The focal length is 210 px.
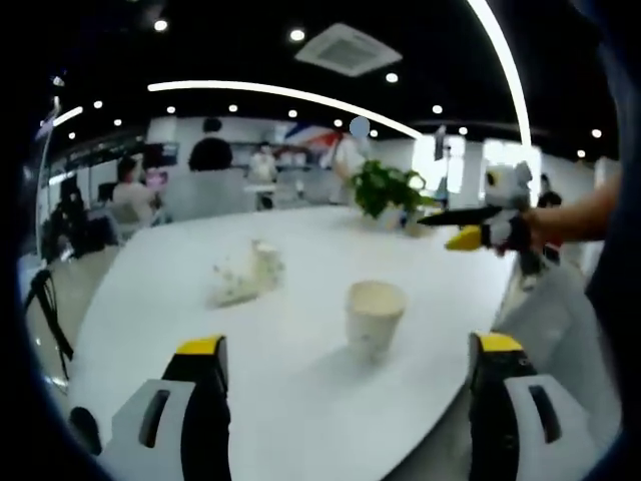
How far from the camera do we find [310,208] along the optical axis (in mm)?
1355

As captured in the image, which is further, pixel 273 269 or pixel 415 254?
pixel 415 254

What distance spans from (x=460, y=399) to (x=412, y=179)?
0.81 m

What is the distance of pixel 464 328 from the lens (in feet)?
1.02

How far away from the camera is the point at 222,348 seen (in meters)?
0.09

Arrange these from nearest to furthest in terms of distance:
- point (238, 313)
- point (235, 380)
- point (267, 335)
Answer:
1. point (235, 380)
2. point (267, 335)
3. point (238, 313)

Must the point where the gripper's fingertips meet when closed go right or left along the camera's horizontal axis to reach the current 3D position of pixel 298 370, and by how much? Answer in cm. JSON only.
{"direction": "left", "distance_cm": 5.1}

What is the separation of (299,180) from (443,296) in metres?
2.94

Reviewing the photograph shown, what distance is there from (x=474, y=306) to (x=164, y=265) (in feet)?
2.53

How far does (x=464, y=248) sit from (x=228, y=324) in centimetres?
34.7

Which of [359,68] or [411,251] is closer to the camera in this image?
[411,251]

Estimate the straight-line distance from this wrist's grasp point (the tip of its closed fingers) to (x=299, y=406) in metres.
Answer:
0.14

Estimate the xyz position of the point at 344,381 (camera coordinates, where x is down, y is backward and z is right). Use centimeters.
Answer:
(16.0, -21.8, 0.2)

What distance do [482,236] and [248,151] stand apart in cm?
535.6

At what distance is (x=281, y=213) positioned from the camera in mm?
1150

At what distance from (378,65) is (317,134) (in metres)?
3.78

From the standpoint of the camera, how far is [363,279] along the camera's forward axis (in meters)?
0.48

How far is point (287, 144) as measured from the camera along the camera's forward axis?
5.02 metres

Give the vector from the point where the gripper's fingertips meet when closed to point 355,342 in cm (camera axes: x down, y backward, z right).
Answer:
(6.3, -11.1, 1.7)

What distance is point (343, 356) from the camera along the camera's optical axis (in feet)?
0.85

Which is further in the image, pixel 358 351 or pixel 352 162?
pixel 352 162

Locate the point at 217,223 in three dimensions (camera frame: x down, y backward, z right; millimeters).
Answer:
(-106, -872, -583)

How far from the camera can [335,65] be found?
2.03 m

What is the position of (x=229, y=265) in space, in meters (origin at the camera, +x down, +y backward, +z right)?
(0.036, -0.373, -0.219)

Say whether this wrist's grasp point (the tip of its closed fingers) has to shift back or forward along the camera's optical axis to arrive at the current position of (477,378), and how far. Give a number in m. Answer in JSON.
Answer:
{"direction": "back", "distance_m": 0.058}

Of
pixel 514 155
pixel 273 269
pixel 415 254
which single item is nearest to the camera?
pixel 273 269

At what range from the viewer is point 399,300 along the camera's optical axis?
0.24 m
